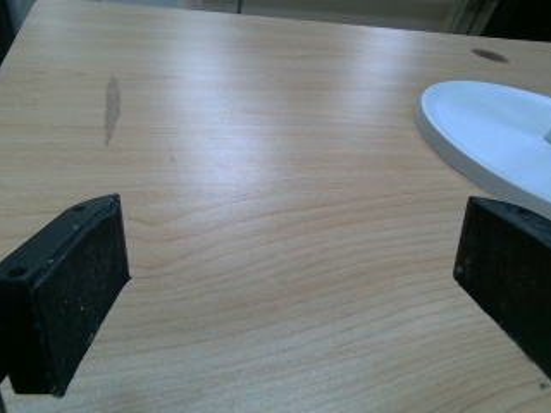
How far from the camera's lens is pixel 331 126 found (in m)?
0.271

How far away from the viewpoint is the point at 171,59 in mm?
310

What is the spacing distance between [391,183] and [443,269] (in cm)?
6.5

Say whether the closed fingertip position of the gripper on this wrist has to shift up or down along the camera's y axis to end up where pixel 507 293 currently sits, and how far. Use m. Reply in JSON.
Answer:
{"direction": "down", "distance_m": 0.017}

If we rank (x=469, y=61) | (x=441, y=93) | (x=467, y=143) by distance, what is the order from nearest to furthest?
(x=467, y=143)
(x=441, y=93)
(x=469, y=61)

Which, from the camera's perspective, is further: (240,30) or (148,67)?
(240,30)

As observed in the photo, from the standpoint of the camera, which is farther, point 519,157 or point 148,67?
point 148,67

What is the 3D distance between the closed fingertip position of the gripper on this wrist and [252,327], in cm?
5.1

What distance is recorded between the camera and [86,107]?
0.230 meters

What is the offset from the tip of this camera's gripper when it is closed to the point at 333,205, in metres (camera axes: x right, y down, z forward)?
(0.027, -0.002, 0.090)

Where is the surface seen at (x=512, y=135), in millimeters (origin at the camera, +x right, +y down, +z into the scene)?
(180, -54, 294)

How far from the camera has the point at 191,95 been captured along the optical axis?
269 millimetres

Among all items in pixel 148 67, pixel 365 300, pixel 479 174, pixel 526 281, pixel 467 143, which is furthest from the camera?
pixel 148 67

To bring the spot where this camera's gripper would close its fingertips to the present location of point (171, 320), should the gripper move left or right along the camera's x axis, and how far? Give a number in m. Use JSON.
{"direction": "left", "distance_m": 0.041}

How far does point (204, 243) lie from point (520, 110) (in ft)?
1.030

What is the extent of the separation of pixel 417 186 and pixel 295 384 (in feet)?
0.497

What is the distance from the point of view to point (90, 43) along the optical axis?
0.306 m

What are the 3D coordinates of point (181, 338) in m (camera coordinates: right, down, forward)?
(-0.033, 0.046, 0.129)

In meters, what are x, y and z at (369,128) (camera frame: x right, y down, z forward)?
(0.069, -0.058, 0.281)

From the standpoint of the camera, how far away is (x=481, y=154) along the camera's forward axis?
25.8 centimetres

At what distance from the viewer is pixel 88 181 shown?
18.0 centimetres

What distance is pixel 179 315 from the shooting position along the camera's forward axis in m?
0.135

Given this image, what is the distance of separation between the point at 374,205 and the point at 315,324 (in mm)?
88

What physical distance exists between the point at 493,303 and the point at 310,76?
0.935 feet

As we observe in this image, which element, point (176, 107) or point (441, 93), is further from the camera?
point (441, 93)

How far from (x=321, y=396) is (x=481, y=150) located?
0.699ft

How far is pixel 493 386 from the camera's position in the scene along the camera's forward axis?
0.457ft
